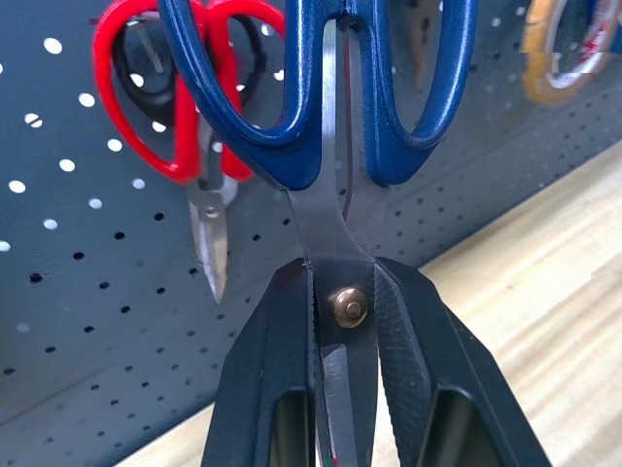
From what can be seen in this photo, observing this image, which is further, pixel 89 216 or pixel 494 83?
pixel 494 83

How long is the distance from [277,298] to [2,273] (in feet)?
0.63

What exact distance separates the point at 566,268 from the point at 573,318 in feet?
0.18

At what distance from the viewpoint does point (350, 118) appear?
8.9cm

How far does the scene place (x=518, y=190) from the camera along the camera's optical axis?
15.46 inches

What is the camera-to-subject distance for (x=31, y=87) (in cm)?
16.0

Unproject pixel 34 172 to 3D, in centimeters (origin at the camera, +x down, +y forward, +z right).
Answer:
(-3.0, 17.7, -13.0)

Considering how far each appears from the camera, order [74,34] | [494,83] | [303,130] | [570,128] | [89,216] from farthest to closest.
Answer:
[570,128], [494,83], [89,216], [74,34], [303,130]

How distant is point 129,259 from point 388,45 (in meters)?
0.19

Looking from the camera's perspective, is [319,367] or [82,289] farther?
[82,289]

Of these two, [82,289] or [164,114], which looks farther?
[82,289]

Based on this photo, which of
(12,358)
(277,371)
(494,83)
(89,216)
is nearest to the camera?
(277,371)

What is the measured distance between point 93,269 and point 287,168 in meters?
0.18

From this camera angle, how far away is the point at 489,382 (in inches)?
2.45

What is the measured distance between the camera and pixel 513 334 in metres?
0.31

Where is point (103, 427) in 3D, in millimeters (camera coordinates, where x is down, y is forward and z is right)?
(151, 298, -164)

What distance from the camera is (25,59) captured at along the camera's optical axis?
15.5cm

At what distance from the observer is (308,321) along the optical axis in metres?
0.07

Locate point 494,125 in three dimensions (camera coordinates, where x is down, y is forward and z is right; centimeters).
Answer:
(-9.2, 31.6, 15.2)

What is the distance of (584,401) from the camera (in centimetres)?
26.4

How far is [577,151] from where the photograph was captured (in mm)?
410

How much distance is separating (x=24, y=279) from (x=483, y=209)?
373mm
